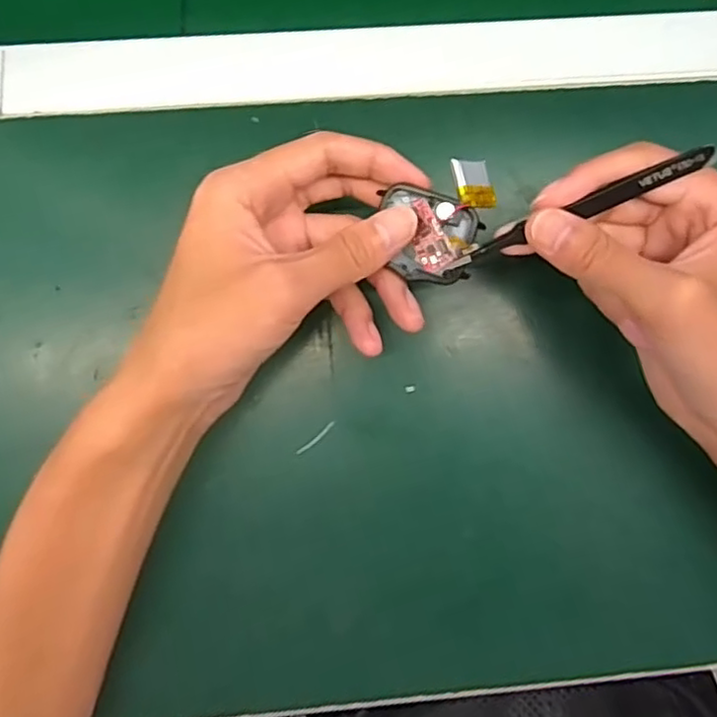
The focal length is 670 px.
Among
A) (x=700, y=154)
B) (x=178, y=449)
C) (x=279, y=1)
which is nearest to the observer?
(x=700, y=154)

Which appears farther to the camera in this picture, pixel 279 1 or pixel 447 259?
pixel 279 1

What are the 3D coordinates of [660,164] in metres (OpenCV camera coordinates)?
(0.122, -0.079, 0.255)

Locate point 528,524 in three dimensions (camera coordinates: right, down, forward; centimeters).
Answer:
(8.5, 7.8, 35.3)

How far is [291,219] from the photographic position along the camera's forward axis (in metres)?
0.298

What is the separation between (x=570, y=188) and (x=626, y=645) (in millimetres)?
227

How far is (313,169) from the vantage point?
276mm

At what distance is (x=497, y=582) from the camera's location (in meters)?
0.353

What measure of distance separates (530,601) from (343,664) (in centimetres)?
9.5

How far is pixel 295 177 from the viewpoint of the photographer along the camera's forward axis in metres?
0.274

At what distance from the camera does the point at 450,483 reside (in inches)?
13.88

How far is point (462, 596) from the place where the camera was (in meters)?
0.355

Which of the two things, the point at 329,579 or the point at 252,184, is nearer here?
the point at 252,184

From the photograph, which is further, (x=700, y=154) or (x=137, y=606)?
(x=137, y=606)

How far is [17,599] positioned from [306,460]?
13.0cm

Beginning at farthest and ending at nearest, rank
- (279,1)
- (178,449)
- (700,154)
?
(279,1) > (178,449) > (700,154)

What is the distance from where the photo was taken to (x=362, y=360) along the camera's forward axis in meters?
0.351

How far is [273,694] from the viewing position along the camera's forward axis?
35.6 cm

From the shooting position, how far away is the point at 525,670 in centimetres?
35.4

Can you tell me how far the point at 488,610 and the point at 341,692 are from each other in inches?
3.14

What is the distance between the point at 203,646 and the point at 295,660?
0.044m

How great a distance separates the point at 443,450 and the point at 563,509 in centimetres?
6.7

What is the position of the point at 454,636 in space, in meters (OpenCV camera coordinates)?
(0.047, 0.129, 0.356)
